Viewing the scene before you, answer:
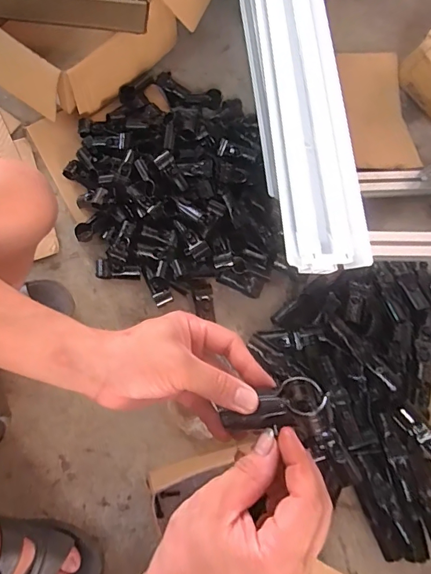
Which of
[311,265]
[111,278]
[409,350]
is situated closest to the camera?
[311,265]

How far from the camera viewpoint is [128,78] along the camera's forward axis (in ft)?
2.680

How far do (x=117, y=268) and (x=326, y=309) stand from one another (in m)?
0.388

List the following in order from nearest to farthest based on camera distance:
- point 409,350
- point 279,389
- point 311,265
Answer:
1. point 279,389
2. point 311,265
3. point 409,350

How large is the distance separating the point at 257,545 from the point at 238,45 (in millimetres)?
993

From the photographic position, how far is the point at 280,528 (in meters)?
0.314

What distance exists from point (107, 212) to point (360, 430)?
551 mm

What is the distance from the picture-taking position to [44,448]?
71.1cm

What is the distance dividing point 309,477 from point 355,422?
48.2 cm

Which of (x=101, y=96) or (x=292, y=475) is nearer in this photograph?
(x=292, y=475)

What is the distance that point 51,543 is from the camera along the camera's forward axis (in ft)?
2.173

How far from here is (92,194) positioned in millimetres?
754

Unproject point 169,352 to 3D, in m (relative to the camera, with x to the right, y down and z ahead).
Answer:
(-0.040, 0.048, 0.342)

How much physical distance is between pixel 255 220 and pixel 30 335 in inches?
22.68

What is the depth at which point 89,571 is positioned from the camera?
2.282ft

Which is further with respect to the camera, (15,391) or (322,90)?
(322,90)

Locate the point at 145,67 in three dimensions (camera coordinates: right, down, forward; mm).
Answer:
(-150, -469, 825)

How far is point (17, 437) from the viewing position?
27.56 inches

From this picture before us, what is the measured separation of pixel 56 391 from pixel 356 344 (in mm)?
508

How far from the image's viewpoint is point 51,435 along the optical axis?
71.5 centimetres

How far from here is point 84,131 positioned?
0.796 meters

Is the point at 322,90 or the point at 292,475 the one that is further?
the point at 322,90

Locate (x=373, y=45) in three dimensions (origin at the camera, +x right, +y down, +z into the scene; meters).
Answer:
(0.369, -0.595, 1.050)
